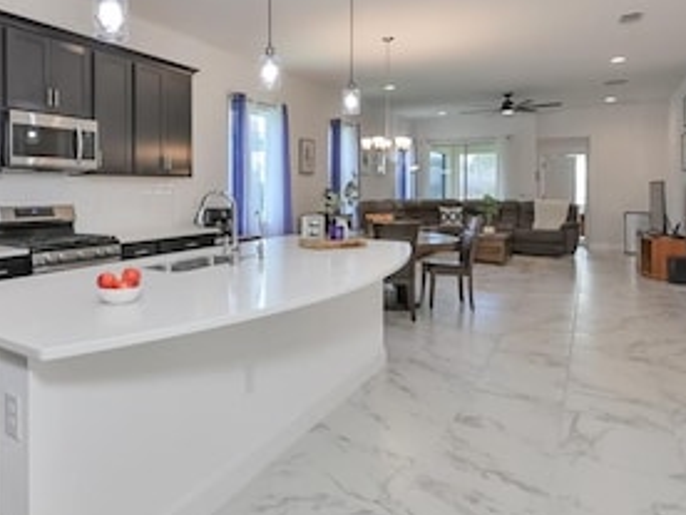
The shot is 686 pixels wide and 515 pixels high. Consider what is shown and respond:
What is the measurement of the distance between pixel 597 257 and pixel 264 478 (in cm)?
921

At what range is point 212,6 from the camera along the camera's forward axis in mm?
4565

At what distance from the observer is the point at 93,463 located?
5.53 feet

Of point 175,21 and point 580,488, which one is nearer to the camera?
point 580,488

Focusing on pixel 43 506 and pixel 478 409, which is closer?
pixel 43 506

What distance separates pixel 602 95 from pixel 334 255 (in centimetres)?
917

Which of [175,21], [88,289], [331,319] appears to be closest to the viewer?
[88,289]

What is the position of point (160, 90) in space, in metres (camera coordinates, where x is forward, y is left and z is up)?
(4.69, 1.65, 1.50)

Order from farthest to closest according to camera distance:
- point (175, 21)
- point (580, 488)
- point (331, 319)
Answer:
point (175, 21) → point (331, 319) → point (580, 488)

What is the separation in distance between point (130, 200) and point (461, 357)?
3.00 m

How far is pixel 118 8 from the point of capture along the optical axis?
2001 millimetres

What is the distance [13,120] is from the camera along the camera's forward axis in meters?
3.27

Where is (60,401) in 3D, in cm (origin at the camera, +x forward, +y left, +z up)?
(154, 81, -40)

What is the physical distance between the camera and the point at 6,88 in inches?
128

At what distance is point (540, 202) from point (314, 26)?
21.7 ft

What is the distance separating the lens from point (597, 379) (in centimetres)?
419

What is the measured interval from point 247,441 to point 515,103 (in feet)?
32.1

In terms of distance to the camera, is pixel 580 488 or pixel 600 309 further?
pixel 600 309

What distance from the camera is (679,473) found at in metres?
2.96

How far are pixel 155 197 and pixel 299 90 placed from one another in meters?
3.55

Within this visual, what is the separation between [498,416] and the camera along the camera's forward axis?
3.46m

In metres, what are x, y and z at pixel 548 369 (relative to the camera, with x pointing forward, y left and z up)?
(4.35, -1.30, -0.71)

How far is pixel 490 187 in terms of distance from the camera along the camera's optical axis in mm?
12915
